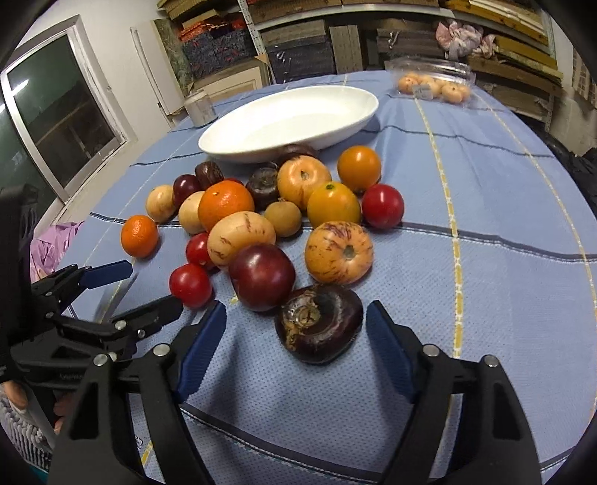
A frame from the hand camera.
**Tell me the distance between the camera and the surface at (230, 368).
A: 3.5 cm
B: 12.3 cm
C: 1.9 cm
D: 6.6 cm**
B

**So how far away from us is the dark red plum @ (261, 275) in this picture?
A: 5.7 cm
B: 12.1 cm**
B

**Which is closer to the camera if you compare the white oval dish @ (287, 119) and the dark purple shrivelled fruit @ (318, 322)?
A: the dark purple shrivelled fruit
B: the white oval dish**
A

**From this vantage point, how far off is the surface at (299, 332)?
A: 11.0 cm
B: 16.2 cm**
A

